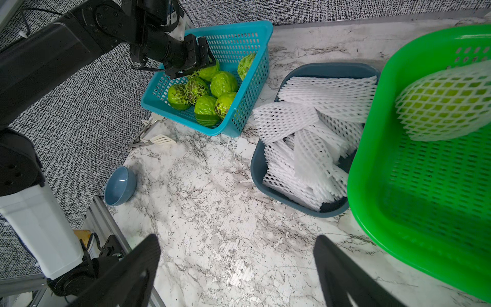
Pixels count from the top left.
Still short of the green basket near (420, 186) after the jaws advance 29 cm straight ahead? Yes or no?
no

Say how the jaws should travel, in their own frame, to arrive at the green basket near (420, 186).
right by 26.1 cm, down by 6.8 cm, forward by 13.9 cm

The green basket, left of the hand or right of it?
right

